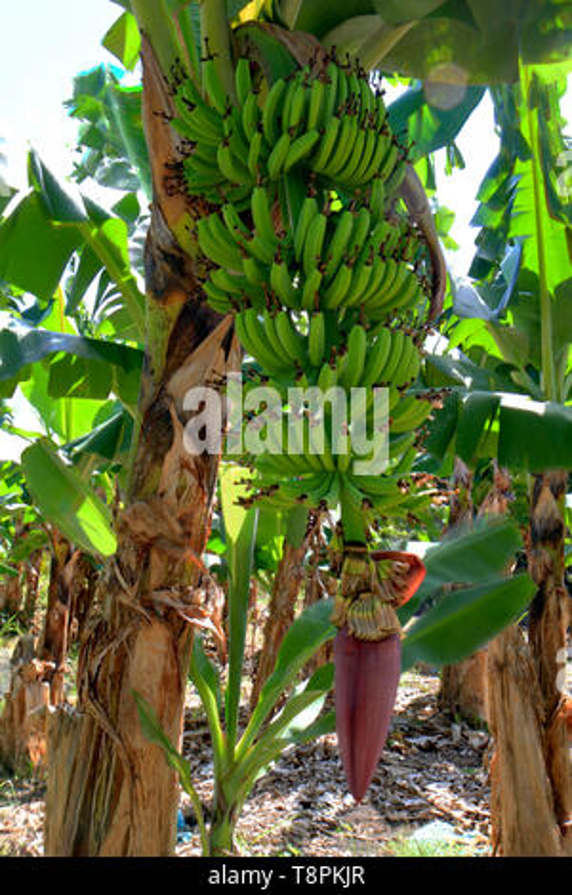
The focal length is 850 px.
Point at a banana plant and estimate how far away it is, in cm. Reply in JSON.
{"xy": [304, 640], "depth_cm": 207.5}
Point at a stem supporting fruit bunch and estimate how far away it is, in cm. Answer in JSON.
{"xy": [321, 325], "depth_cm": 142.8}
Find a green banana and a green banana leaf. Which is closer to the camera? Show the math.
Green banana: pixel (338, 243), depth ~ 145.5 cm
Green banana leaf: pixel (237, 582), depth ~ 228.5 cm
Compare the depths: 145.5 < 228.5
Closer to the camera: green banana
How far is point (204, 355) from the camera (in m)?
1.85
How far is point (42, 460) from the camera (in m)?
1.83
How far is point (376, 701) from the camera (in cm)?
128.5
